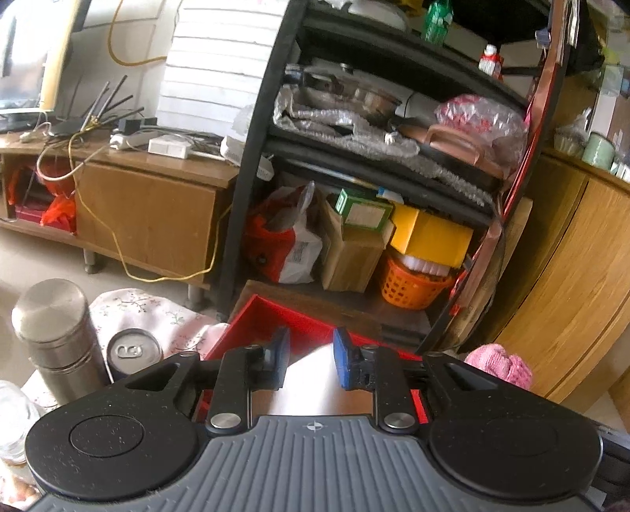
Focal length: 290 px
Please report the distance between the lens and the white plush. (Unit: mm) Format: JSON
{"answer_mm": null}
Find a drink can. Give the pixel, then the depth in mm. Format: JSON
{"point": [134, 351], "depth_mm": 214}
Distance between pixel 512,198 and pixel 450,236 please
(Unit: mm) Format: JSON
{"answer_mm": 193}
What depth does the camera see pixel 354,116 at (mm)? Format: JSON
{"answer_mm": 475}
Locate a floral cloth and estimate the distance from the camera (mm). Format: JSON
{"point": [158, 315], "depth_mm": 381}
